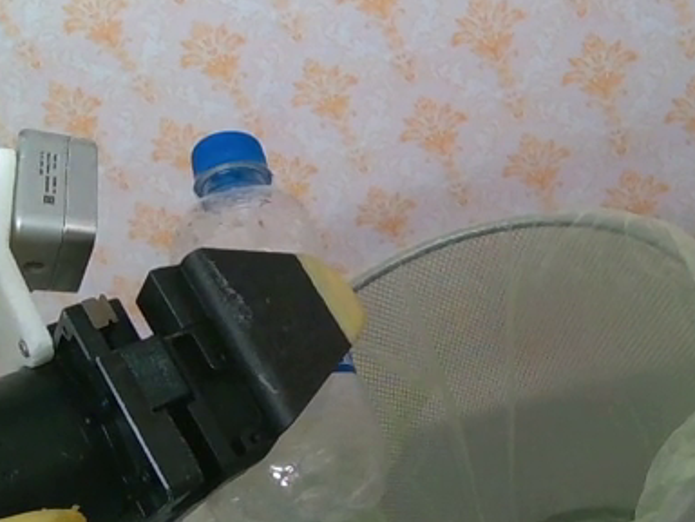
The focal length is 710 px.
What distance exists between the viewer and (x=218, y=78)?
60.8 centimetres

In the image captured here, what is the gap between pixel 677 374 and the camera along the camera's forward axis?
0.380 metres

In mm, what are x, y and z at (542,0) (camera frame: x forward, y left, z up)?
(526, -148, 198)

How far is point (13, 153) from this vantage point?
0.241 meters

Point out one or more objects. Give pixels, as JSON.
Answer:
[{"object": "clear bottle", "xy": [245, 223]}]

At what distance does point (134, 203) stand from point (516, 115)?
360 millimetres

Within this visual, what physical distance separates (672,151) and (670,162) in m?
0.010

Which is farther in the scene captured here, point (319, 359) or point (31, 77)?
point (31, 77)

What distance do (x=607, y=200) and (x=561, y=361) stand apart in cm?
21.5

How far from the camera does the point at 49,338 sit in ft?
0.690

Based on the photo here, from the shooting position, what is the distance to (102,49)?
2.006 feet

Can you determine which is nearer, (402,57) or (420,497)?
(420,497)

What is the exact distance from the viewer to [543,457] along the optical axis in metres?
0.511

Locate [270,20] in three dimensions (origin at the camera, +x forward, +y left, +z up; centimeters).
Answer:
(57.3, 5.9, 18.8)

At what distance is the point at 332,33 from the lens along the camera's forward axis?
1.868 feet

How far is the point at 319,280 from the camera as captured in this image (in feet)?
0.785

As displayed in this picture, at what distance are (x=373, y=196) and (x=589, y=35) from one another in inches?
9.05
